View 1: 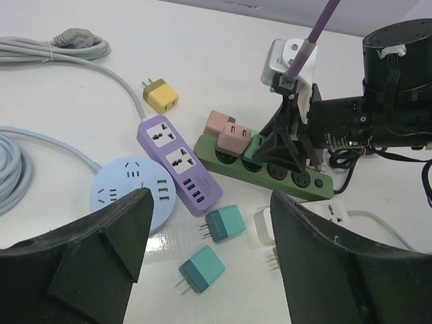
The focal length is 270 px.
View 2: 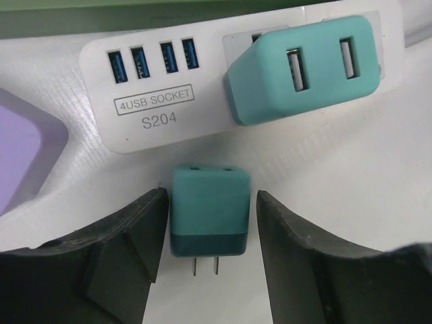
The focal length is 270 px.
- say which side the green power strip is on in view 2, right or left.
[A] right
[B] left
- [B]
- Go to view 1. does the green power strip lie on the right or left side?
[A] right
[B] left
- [A]
